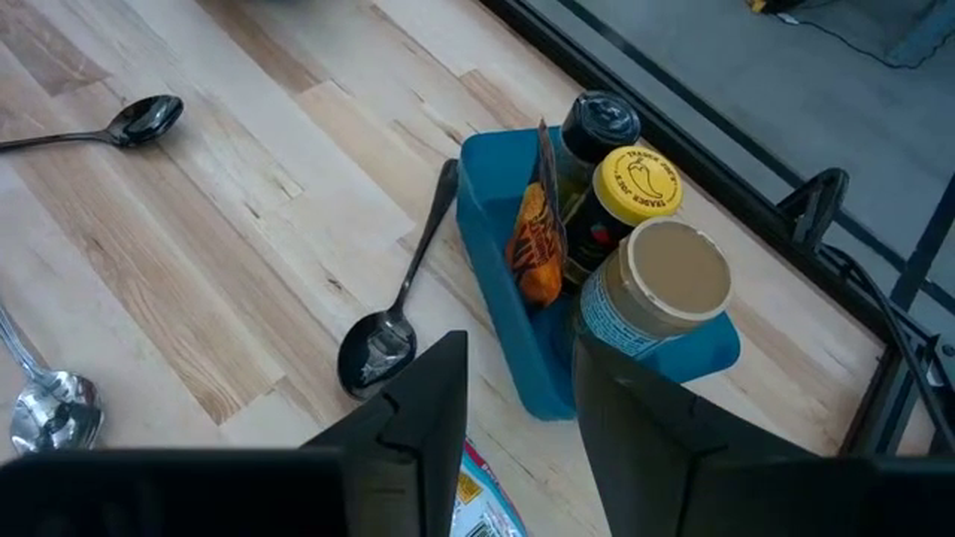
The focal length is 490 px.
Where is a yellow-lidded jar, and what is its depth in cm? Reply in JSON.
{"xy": [634, 193], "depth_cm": 26.2}
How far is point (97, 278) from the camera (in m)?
0.289
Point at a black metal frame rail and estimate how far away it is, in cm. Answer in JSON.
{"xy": [876, 427], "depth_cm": 34.1}
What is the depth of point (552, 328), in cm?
33.1
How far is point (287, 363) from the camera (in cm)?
29.0
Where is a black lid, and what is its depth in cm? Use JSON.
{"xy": [602, 124], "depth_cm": 28.9}
